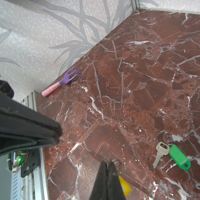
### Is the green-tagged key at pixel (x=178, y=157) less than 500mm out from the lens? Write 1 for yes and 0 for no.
1

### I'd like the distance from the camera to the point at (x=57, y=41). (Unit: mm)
597mm.

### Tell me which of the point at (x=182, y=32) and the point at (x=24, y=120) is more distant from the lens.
The point at (x=182, y=32).

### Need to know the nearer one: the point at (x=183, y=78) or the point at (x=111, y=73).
The point at (x=183, y=78).

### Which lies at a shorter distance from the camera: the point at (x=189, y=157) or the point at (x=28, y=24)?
The point at (x=189, y=157).

